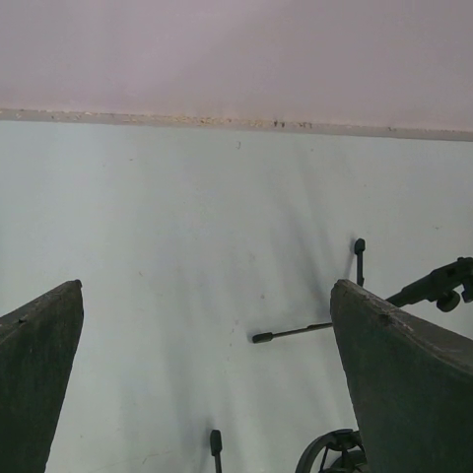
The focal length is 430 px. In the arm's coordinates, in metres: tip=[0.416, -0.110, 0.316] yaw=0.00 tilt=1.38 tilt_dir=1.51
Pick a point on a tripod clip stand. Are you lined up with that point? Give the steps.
Tripod clip stand: pixel (470, 271)
Spot straight below the gripper: (128, 404)
Gap right in the picture: about 0.254 m
Gap up in the picture: about 0.085 m
Picture right, in the arm's axes = (cos(yaw), sin(yaw)) = (cos(0.00), sin(0.00)) = (1.000, 0.000)
Picture up, in the arm's axes = (-sin(yaw), cos(yaw)) = (0.000, 1.000)
Move = gap right * picture right + gap up * picture up = 0.254 * (1.000, 0.000) + 0.085 * (0.000, 1.000) = (0.254, 0.085) m
New position = tip + move = (0.416, -0.110) + (0.254, 0.085) = (0.670, -0.025) m
Distance to move = sqrt(0.254^2 + 0.085^2) = 0.268 m
Lined up (within 0.02 m)? 0.268 >= 0.02, so no
